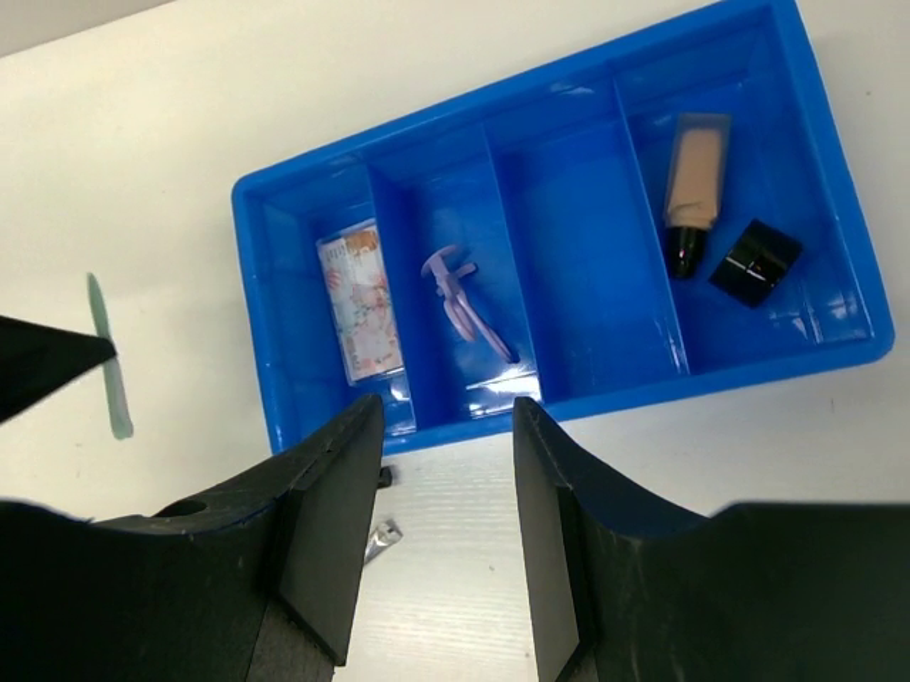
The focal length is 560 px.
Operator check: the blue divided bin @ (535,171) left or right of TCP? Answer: right
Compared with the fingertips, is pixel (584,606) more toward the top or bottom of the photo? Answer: bottom
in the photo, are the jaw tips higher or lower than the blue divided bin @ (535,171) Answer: lower
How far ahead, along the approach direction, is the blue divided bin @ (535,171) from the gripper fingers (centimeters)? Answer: 26.1 cm
